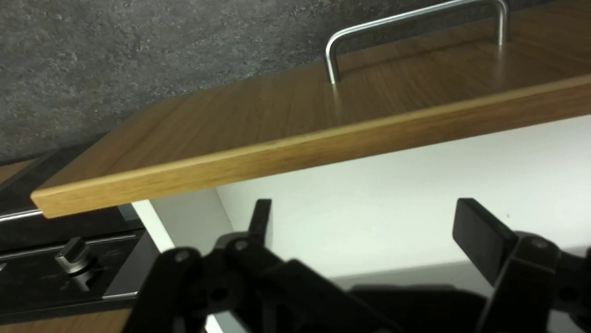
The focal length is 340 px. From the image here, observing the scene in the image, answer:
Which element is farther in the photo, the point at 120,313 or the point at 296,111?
the point at 120,313

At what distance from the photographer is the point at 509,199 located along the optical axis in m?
0.324

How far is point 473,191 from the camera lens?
32.2 centimetres

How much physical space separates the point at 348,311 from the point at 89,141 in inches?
49.39

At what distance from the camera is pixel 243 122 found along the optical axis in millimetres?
202

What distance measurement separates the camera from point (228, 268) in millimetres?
111

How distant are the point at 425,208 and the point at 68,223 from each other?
531 millimetres

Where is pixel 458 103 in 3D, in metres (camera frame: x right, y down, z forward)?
(0.072, -0.028, 0.151)

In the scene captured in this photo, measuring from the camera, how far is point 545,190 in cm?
31.6

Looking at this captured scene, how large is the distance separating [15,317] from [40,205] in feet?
1.141

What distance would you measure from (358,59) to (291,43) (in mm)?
730

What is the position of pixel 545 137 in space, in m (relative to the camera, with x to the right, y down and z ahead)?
(0.213, -0.025, 0.291)

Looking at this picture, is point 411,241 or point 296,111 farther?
point 411,241

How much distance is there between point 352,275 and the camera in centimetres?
37.8

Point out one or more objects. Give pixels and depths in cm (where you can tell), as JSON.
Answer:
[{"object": "metal bar handle", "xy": [397, 19]}, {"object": "knob", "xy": [76, 257], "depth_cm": 43.9}]

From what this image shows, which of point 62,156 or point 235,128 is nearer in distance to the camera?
point 235,128

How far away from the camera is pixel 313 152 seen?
164 millimetres

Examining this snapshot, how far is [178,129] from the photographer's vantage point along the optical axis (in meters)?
0.223
